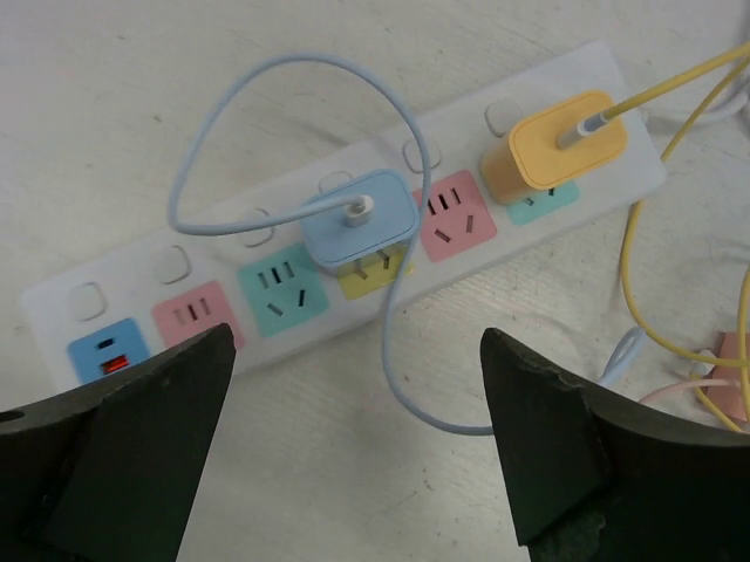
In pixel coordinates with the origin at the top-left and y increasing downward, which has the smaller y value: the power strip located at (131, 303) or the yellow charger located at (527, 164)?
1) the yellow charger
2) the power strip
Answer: 1
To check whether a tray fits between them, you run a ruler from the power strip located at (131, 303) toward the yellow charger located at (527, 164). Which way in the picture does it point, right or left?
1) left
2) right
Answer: 2
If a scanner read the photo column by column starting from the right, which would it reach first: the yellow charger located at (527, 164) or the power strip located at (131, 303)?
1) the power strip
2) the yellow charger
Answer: 2
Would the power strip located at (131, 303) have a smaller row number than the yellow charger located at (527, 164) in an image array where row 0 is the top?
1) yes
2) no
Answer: 2
